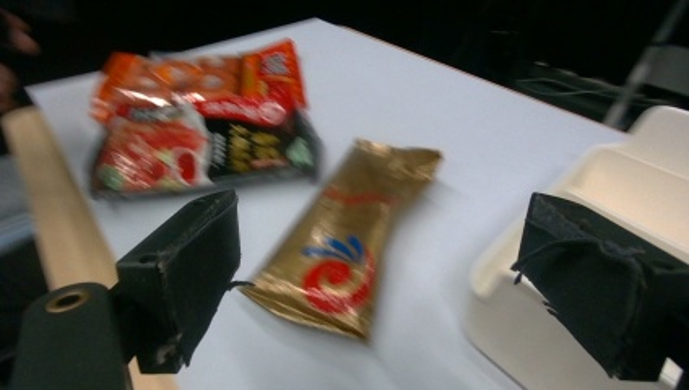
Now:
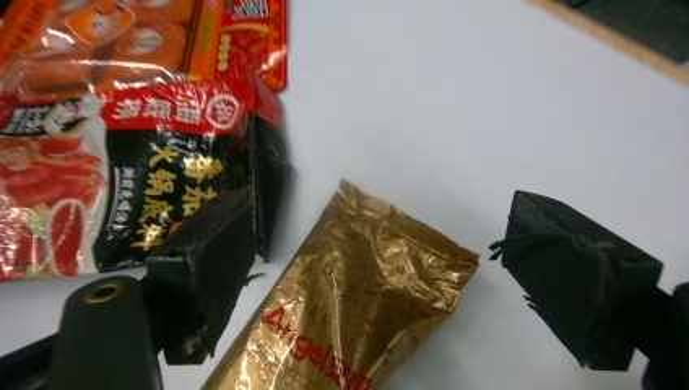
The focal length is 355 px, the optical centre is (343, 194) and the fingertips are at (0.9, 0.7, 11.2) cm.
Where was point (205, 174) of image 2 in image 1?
[267, 142]
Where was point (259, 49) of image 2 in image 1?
[284, 88]
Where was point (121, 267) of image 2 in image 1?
[225, 179]
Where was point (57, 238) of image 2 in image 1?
[180, 166]
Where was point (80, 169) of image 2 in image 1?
[188, 135]
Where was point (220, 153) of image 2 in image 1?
[273, 133]
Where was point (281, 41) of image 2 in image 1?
[299, 85]
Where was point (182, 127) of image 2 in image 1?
[249, 119]
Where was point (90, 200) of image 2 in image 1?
[198, 149]
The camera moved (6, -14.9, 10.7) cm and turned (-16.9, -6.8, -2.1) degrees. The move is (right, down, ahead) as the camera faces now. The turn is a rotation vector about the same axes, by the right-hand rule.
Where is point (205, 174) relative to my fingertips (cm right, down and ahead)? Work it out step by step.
In image 1: (267, 142)
Lens distortion: small
Corrected for the turn = (267, 142) rotated by (16.9, 6.8, 2.1) degrees = (310, 26)
Disparity in y = 26 - 174 = -148 px
Pixels from centre = 26 - 194 = -168 px
Depth = (focal length * move down - pixels from centre * move ahead) / disparity = (355 * (-14.9) - (-168) * 10.7) / (-148) = (-5289.5 - (-1797.6)) / (-148) = -3491.9 / (-148) = 23.6 cm
Right of the camera = (x - centre x) * depth / focal length = (205 - 343) * 23.6 / 355 = -9.2 cm
Down from the camera = (y - centre y) * depth / focal length = (174 - 194) * 23.6 / 355 = -1.3 cm
From the fingertips = (right, down, depth) - fingertips = (-9.2, -1.3, 23.6) - (0.9, 0.7, 11.2) = (-10.1, -2.0, 12.4) cm
Between the fingers? no
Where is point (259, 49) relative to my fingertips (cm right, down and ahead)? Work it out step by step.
In image 1: (284, 88)
Lens distortion: small
Corrected for the turn = (284, 88) rotated by (16.9, 6.8, 2.1) degrees = (328, -41)
Disparity in y = -41 - 49 = -90 px
Pixels from centre = -41 - 194 = -235 px
Depth = (focal length * move down - pixels from centre * move ahead) / disparity = (355 * (-14.9) - (-235) * 10.7) / (-90) = (-5289.5 - (-2514.5)) / (-90) = -2775 / (-90) = 30.8 cm
Right of the camera = (x - centre x) * depth / focal length = (259 - 343) * 30.8 / 355 = -7.3 cm
Down from the camera = (y - centre y) * depth / focal length = (49 - 194) * 30.8 / 355 = -12.6 cm
From the fingertips = (right, down, depth) - fingertips = (-7.3, -12.6, 30.8) - (0.9, 0.7, 11.2) = (-8.2, -13.3, 19.6) cm
Between the fingers? no
